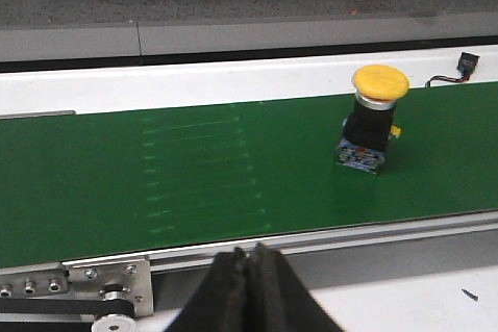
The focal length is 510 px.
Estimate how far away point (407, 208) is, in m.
0.361
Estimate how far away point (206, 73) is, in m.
0.595
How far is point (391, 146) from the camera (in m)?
0.408
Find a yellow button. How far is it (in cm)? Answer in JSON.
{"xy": [377, 81], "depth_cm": 34.8}
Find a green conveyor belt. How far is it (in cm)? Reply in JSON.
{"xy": [57, 187], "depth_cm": 36.0}
